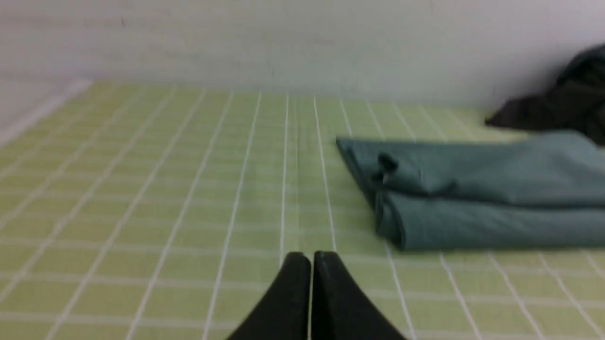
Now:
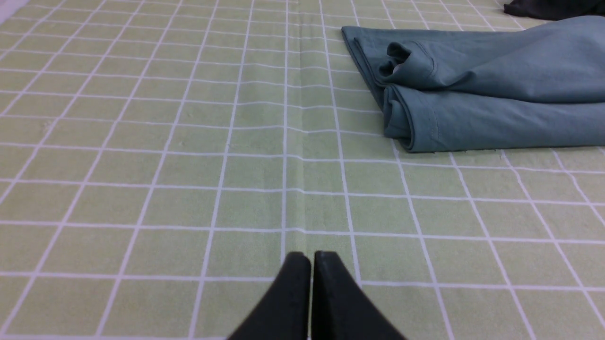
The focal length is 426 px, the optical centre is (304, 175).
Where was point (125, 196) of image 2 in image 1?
[125, 293]
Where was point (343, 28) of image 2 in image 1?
[337, 139]
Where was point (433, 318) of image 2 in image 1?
out of view
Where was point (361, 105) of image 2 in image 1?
[354, 207]
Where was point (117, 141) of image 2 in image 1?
[121, 239]
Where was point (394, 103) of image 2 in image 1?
[385, 207]
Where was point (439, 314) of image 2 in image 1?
out of view
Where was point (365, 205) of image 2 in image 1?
hidden
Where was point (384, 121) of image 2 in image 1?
[376, 223]
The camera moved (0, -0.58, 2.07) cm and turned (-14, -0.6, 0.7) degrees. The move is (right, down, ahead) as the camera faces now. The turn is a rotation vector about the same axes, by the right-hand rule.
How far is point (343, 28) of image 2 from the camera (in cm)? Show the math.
Same point in image 1: (337, 139)
Lens distortion: small
Corrected for the turn = (337, 139) rotated by (14, 0.6, -0.7) degrees = (342, 29)
Parallax in x = 342 − 343 = -1 px, too small to triangulate
Estimated depth ≈ 55.5 cm
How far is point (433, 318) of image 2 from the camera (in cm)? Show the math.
Same point in image 1: out of view, so can't triangulate
Estimated depth ≈ 25.3 cm
